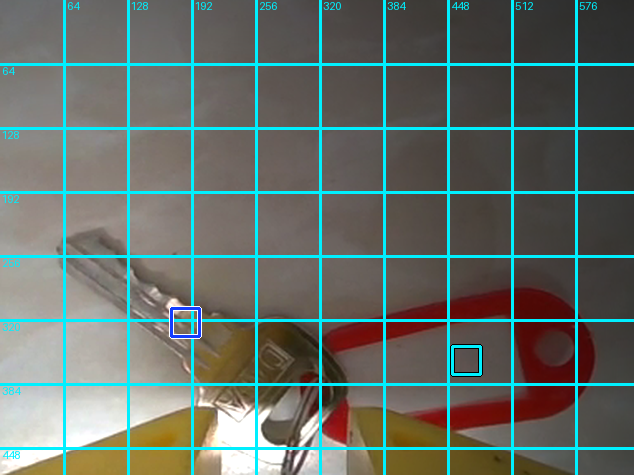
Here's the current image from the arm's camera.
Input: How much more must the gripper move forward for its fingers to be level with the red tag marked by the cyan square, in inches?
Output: 0.8 inches
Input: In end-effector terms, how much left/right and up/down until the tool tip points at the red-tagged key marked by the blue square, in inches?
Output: 0.7 inches to the left; 0.2 inches up
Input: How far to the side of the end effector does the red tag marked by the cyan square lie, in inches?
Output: 1.2 inches to the right
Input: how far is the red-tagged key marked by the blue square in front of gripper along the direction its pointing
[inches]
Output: 0.9 inches
